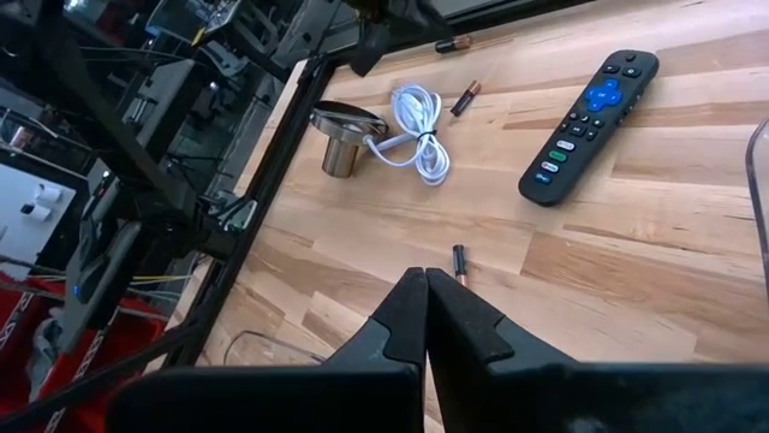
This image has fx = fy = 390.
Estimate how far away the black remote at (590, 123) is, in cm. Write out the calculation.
True span: about 14.0 cm
Opposite edges: (535, 201), (642, 52)
Apparent span = sqrt((642 - 535)^2 + (201 - 52)^2) = 183 px
Depth = focal length * true span / apparent span = 390 * 14.0 / 183 = 29.8 cm
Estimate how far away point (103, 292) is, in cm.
94.3
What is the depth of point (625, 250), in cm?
27.0
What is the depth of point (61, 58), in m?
0.40
